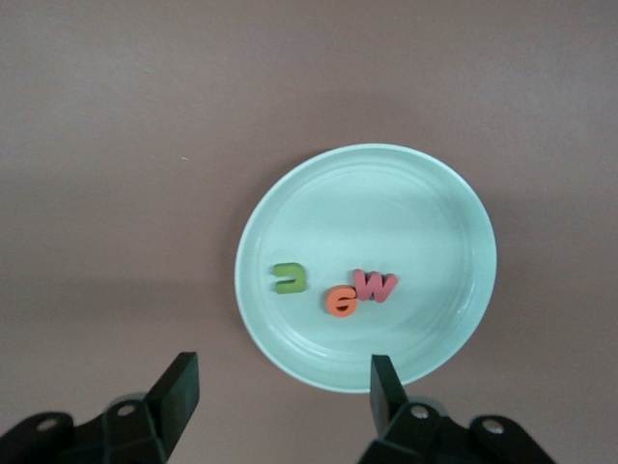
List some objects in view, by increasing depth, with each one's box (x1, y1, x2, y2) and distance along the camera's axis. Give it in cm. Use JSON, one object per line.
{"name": "light turquoise plate", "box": [235, 144, 496, 392], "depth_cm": 29.1}
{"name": "green letter n", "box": [273, 263, 306, 294], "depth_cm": 29.8}
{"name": "pink letter w", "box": [353, 269, 398, 303], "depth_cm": 30.1}
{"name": "orange letter e", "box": [325, 285, 358, 317], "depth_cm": 30.2}

